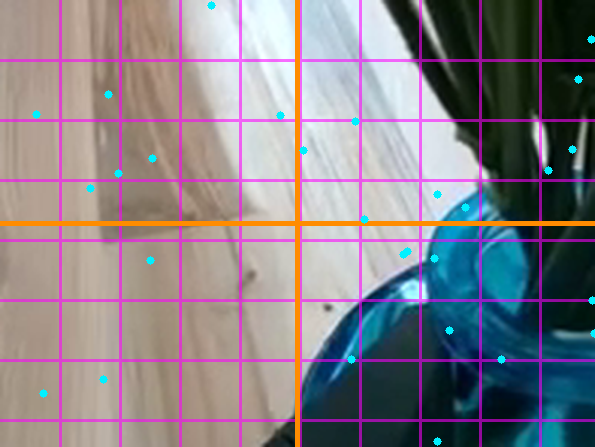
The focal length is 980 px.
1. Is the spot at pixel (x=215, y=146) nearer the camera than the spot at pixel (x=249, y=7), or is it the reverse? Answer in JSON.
{"estimate": "spot at pixel (x=215, y=146)"}
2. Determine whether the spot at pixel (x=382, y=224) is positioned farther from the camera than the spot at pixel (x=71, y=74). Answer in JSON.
{"estimate": false}
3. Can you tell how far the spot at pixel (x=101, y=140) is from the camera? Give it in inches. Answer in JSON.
{"estimate_in": 12.0}
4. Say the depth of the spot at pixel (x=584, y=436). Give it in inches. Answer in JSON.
{"estimate_in": 3.6}
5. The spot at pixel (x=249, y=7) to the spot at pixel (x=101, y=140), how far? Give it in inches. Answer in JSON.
{"estimate_in": 3.2}
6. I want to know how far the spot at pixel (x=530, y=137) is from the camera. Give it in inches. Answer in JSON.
{"estimate_in": 3.1}
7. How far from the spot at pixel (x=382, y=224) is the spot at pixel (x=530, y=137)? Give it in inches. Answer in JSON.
{"estimate_in": 7.2}
